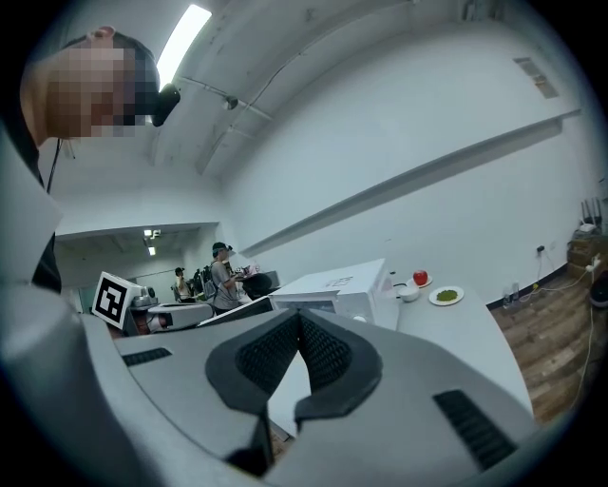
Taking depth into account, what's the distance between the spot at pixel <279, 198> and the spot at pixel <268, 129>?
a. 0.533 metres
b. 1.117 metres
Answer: b
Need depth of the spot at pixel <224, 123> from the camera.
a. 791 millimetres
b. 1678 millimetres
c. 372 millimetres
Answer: b
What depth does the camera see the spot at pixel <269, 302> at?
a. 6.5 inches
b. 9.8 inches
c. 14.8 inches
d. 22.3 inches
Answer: d
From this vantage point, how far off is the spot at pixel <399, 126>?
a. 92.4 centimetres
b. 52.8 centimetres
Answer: a
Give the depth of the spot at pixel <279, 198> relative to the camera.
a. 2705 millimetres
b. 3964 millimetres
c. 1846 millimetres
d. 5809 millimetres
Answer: c
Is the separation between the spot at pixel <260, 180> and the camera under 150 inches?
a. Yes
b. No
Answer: a
